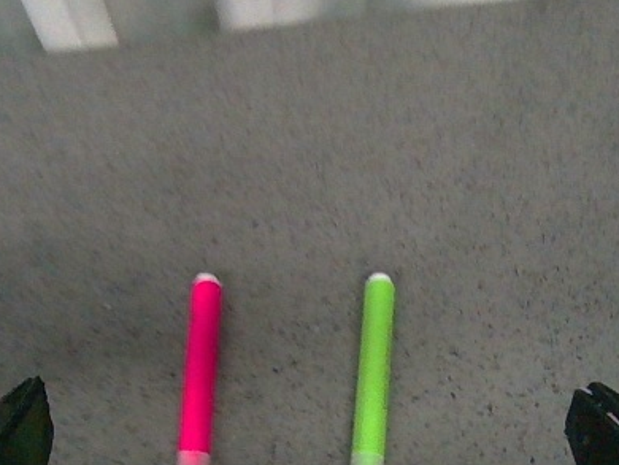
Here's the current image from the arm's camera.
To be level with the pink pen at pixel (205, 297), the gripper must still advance 21.7 centimetres.
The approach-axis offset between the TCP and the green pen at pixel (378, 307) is 20.2 centimetres.
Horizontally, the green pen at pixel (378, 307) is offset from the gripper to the right.
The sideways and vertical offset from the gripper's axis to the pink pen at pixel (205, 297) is 3.1 centimetres left and 12.5 centimetres down.
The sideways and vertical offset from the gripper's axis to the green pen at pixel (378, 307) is 6.2 centimetres right and 12.1 centimetres down.
